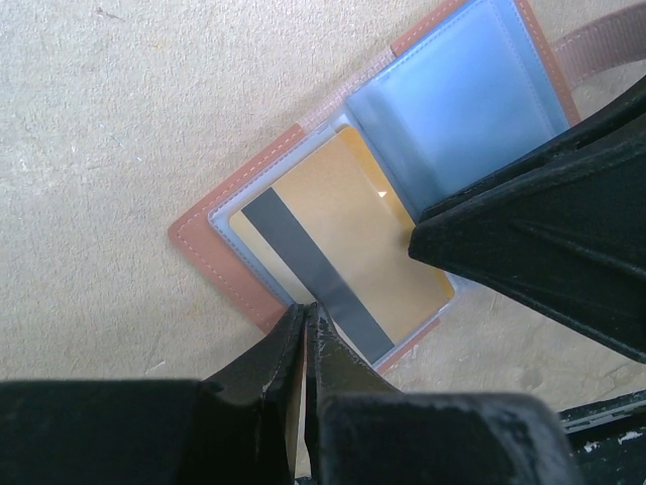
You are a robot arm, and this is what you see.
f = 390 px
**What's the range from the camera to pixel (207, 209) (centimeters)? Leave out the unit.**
14.0

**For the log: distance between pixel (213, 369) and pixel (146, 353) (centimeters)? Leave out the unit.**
2.5

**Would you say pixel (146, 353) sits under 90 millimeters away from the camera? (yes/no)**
no

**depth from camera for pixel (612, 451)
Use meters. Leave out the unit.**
0.217

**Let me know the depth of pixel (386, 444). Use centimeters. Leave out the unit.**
3.0

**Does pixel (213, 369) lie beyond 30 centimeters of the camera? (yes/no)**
no

